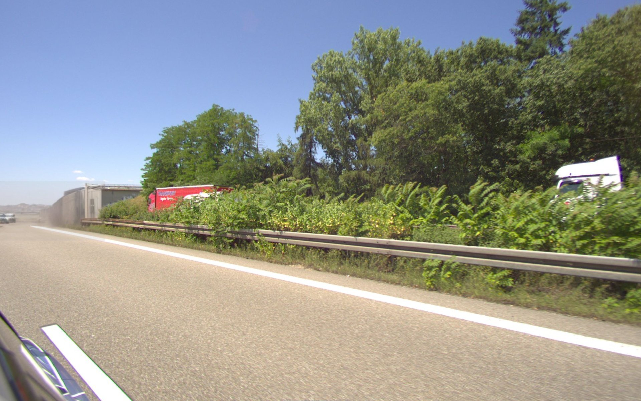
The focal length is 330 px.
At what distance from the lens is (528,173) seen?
25.3 metres

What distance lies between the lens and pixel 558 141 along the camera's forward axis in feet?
83.3

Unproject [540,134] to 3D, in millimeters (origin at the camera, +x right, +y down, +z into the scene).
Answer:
(17832, -4987, 26396)

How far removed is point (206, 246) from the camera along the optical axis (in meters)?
11.3

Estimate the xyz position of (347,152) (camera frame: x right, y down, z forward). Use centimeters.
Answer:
(497, -717, 5286)

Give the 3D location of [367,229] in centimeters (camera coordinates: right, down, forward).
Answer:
(113, 64, 730)

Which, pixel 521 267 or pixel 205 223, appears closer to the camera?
pixel 521 267

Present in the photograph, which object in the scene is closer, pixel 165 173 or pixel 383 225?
pixel 383 225

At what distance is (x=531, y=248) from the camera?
18.2 feet

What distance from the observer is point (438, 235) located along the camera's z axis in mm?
6508

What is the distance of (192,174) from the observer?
59.1 m

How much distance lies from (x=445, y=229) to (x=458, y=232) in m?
0.29

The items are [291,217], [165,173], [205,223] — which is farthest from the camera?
[165,173]

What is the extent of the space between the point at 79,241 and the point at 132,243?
2.57 metres

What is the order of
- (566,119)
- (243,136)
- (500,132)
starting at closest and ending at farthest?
1. (566,119)
2. (500,132)
3. (243,136)

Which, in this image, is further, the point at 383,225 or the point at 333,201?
the point at 333,201

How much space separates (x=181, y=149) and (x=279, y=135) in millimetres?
23128

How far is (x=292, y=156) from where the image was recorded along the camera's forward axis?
5801 cm

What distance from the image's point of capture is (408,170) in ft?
120

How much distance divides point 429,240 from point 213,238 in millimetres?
7936

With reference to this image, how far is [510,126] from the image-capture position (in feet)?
93.9

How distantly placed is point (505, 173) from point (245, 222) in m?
23.9

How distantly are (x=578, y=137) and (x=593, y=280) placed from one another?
2988cm
